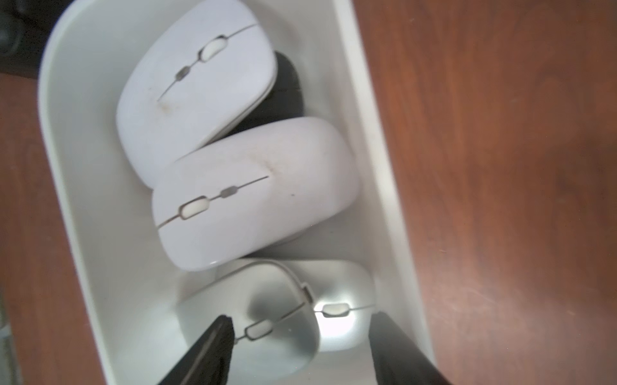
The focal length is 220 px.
To close the sideways distance to the white mouse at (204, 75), should the arm shift right or left as seen by the wrist camera?
Answer: left
Would the white mouse have to move rightward in the picture to reach its centre?
Answer: yes
In normalised coordinates running from -1 at the left edge to +1 at the right edge, is the white storage box at (133, 286)'s horizontal coordinate positive or negative?
Answer: negative
